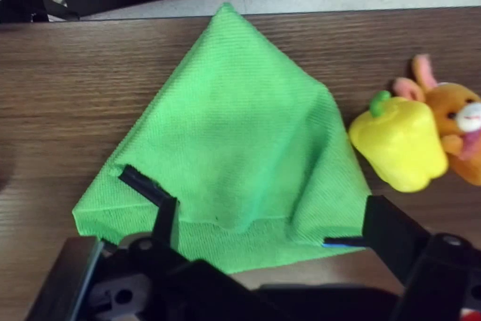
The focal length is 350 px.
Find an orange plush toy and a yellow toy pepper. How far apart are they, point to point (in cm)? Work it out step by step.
Orange plush toy: pixel (460, 118), depth ≈ 21.9 cm
Yellow toy pepper: pixel (401, 143), depth ≈ 22.1 cm
Gap across the image ≈ 4.0 cm
Depth gap = 22.1 - 21.9 = 0.2 cm
Straight-line distance = √(gap across the image² + depth gap²) = √(4.0² + 0.2²) = 4.0 cm
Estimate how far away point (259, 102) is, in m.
0.236
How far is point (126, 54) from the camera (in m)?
0.236
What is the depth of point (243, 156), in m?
0.245
